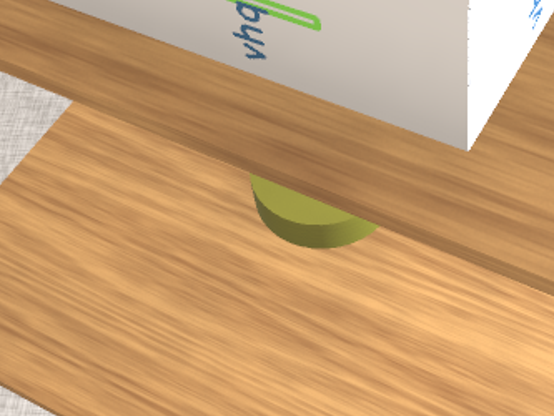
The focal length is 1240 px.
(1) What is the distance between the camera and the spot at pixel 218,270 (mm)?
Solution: 582
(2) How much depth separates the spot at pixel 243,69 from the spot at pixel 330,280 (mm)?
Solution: 262
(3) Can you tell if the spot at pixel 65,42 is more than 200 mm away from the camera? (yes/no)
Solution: Yes.
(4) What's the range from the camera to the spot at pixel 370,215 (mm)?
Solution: 284
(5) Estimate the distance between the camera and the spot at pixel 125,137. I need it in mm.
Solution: 638
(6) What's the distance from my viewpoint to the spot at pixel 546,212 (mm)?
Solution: 275
